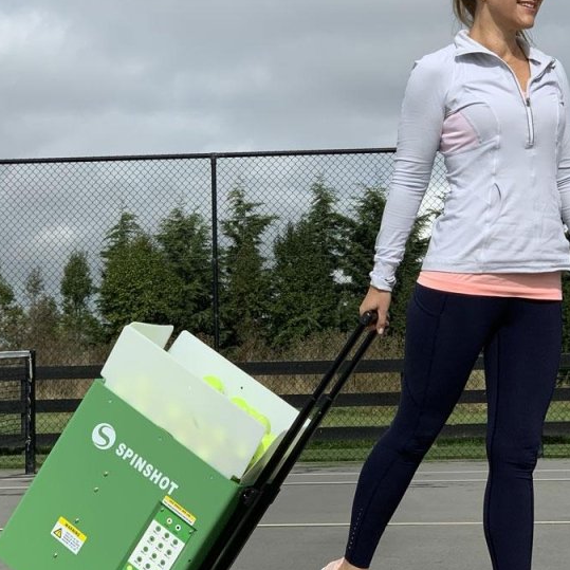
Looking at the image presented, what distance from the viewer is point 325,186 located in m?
12.1

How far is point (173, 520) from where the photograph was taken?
3.51 metres

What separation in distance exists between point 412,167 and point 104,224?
8821 millimetres

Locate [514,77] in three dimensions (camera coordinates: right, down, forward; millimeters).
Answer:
(633, -572, 3577)

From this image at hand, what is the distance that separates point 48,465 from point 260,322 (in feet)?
28.7

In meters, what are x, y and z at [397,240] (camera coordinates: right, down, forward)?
(0.31, -0.12, 3.62)

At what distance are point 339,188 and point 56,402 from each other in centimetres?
335

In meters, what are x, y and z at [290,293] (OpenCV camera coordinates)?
(0.05, 0.08, 12.33)

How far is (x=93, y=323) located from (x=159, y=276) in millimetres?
771

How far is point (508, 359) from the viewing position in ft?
11.6

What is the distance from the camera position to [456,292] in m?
3.51

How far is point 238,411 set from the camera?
11.3ft

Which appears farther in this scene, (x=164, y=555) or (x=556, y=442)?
(x=556, y=442)

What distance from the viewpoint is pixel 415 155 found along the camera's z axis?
363cm

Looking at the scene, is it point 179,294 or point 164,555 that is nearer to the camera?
point 164,555

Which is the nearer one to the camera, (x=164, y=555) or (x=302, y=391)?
(x=164, y=555)

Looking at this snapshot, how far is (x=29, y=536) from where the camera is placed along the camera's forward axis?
3588mm

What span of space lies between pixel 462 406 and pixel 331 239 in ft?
6.63

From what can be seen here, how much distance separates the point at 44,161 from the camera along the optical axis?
40.4ft

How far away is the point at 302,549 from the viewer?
5.97 meters

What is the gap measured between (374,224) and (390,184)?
28.2 ft
